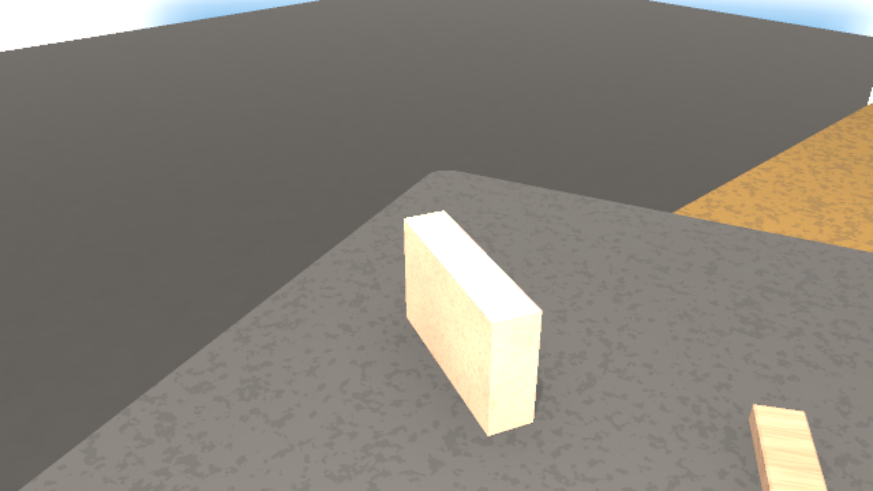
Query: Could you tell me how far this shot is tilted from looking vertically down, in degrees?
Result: 61°.
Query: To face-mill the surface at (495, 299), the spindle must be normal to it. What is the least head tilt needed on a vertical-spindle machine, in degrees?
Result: 0°.
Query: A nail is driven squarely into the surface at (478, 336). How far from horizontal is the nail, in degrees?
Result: 0°.
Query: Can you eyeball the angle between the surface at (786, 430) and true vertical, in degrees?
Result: 90°.
